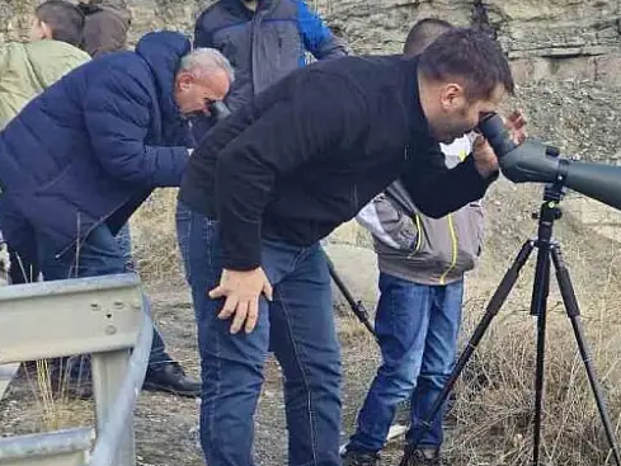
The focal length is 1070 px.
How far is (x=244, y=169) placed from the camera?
2.87 m

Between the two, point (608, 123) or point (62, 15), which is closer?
point (62, 15)

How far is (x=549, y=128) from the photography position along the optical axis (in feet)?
59.0

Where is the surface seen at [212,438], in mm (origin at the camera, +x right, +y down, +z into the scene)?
(-290, 611, 3151)

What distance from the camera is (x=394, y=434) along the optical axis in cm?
468

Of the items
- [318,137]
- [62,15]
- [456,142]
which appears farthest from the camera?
[62,15]

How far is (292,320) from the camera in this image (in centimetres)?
334

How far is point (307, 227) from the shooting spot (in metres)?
3.17

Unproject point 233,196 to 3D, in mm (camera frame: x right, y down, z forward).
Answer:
(-209, -99, 2890)

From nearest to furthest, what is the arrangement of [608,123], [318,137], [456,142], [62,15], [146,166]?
1. [318,137]
2. [456,142]
3. [146,166]
4. [62,15]
5. [608,123]

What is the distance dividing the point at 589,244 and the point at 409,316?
1143cm

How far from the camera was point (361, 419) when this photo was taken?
412 cm

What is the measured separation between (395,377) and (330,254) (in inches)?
137

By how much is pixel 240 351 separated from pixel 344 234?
7.68m

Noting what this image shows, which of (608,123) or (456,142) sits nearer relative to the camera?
(456,142)

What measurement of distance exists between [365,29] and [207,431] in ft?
57.4

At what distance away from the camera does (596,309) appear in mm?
5037

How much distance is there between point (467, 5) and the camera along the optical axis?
783 inches

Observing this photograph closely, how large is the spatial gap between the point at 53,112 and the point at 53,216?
424 millimetres

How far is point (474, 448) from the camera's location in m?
4.41

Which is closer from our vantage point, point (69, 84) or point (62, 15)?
point (69, 84)

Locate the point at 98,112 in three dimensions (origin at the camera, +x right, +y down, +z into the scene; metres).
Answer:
(-0.84, -0.48, 4.27)

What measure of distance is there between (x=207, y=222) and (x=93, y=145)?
130 cm
